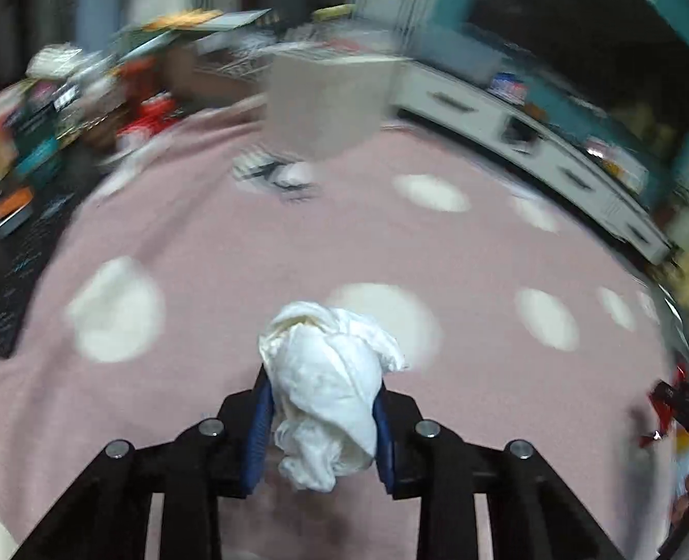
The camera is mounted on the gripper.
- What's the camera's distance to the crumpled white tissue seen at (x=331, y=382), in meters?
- 0.089 meters
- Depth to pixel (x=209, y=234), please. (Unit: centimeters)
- 23.2 centimeters
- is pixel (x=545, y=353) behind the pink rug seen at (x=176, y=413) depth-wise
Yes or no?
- yes
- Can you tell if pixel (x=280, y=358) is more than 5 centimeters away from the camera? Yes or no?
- yes
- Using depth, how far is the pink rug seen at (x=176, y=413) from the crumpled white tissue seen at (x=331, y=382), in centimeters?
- 10.9 centimeters
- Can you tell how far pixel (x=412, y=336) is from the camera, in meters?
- 0.220 meters
